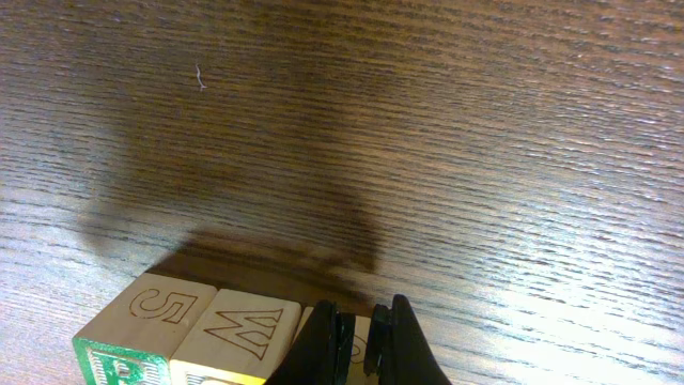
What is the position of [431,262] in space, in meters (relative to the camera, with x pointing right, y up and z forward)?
(0.028, -0.021, 0.104)

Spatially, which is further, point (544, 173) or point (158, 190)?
point (158, 190)

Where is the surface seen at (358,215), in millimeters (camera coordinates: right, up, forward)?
(6, -7, 102)

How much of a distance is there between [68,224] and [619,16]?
17.1 cm

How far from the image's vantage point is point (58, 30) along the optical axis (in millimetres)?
94

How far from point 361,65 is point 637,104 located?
6.5 cm

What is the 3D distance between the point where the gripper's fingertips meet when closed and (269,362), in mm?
22

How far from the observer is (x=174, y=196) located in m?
0.109

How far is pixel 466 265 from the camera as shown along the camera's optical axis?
0.336 ft

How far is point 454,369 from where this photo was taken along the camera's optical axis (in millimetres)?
120

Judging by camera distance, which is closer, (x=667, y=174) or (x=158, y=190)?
(x=667, y=174)

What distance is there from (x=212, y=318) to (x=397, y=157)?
0.074 metres

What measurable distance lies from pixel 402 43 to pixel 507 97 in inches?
1.13

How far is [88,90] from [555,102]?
0.414 ft

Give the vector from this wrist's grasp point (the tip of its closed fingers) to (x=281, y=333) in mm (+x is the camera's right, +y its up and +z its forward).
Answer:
(-17, -8, 9)

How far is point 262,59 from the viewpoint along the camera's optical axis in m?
0.088

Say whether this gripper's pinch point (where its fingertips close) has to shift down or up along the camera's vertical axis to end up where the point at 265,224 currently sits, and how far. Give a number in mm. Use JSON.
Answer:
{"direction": "up", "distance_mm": 25}

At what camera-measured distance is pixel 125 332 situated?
100mm

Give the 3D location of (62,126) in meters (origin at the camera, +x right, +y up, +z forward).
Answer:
(-0.085, 0.020, 0.106)

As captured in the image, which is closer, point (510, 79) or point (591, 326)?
point (510, 79)

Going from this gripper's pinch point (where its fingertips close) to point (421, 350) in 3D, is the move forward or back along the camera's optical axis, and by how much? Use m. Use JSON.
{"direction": "back", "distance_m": 0.028}

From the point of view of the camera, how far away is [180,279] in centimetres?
12.1

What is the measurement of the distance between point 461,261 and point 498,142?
1.43 inches

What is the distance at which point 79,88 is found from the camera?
10.0 centimetres

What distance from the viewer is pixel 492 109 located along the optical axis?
0.085 m
